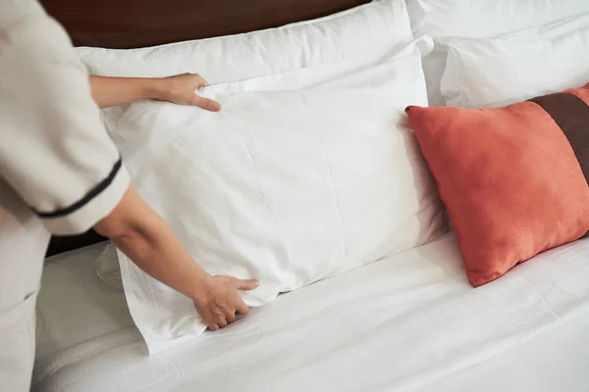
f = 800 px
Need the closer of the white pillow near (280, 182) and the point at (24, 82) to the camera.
The point at (24, 82)
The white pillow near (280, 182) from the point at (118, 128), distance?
1.1 feet
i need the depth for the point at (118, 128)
5.0 feet
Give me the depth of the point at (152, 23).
5.5 feet
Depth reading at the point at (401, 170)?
5.5 feet
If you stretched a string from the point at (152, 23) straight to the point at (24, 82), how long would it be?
2.2 feet
